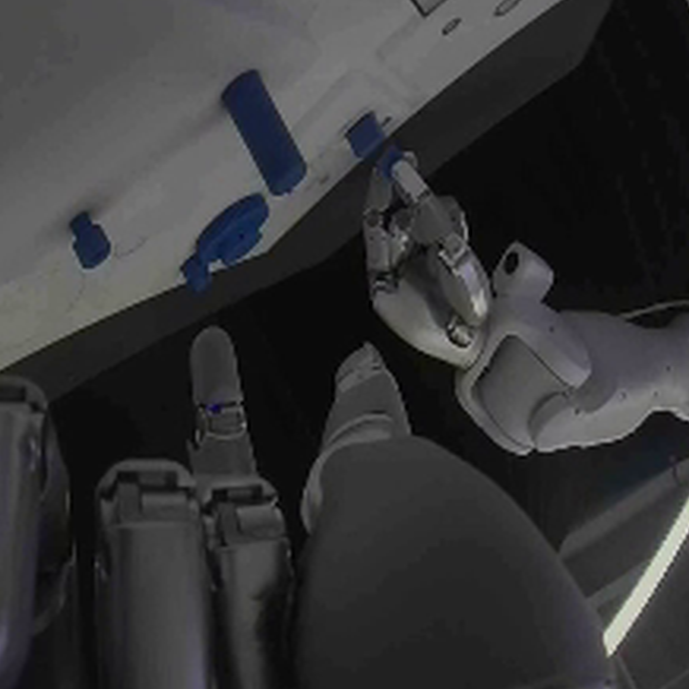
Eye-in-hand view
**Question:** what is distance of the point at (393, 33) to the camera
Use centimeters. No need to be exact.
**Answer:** The depth is 21 cm.

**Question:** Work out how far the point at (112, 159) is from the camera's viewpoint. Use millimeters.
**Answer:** About 127 mm.

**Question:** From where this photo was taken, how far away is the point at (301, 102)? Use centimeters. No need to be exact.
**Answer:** Roughly 22 cm from the viewpoint.

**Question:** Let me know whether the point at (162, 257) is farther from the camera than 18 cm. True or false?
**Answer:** True.

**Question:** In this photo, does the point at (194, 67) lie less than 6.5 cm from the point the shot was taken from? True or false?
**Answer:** False.

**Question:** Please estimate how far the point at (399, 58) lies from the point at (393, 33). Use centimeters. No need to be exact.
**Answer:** The distance is about 2 cm.

